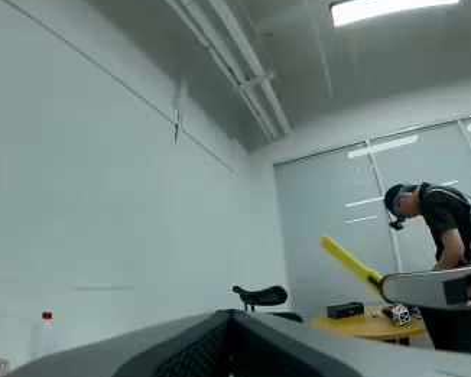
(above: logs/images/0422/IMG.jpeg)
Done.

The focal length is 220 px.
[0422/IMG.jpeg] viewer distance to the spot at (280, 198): 2.3 meters
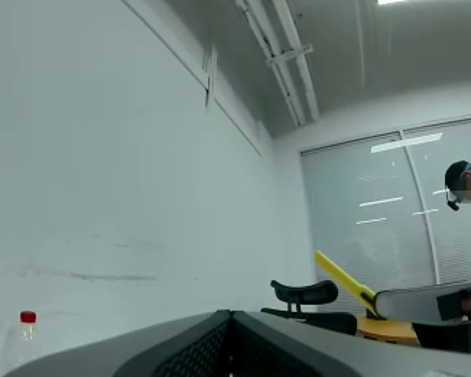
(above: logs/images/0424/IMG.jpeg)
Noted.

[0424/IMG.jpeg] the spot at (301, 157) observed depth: 2.2 meters
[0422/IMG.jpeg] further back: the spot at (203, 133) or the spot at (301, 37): the spot at (301, 37)
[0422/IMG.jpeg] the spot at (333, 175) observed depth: 2.1 meters
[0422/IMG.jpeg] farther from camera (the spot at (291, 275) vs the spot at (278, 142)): the spot at (278, 142)
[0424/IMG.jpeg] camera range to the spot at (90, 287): 0.5 meters
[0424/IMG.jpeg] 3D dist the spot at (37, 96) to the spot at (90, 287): 0.5 meters
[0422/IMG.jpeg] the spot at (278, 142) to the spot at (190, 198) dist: 1.5 meters
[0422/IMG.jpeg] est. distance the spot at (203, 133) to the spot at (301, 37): 1.8 meters
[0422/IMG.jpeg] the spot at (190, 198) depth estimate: 1.4 meters
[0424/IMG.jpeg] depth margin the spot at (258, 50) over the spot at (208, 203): 1.1 meters
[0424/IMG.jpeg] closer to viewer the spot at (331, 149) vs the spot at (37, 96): the spot at (37, 96)
